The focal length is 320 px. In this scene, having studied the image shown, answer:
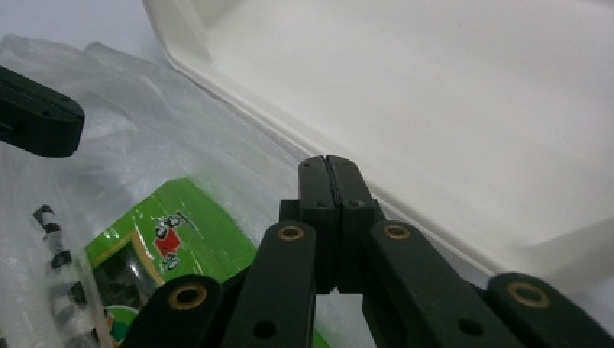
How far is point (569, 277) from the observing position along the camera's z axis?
0.128m

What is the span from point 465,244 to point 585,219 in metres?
0.056

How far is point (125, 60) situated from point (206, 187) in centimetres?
15.3

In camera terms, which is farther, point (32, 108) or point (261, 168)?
point (261, 168)

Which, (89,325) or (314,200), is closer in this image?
(314,200)

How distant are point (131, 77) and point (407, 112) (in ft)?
0.662

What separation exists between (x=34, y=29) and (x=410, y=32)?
342mm

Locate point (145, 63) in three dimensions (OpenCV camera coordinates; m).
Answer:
(-0.125, -0.087, 0.245)

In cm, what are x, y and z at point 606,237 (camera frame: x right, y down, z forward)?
(12.8, 2.6, 13.3)

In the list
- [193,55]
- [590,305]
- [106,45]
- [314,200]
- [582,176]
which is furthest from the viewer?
[106,45]

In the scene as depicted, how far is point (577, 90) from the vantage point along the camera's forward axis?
17.1 centimetres

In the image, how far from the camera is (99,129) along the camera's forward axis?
21.7cm

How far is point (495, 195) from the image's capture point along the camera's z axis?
151mm

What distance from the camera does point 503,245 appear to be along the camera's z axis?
0.138 meters

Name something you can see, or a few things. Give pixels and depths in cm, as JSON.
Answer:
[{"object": "packet", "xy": [167, 232], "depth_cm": 14.2}]

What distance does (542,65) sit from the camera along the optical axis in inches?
7.22

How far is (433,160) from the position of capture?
0.166m

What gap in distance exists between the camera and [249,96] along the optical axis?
21.0 centimetres
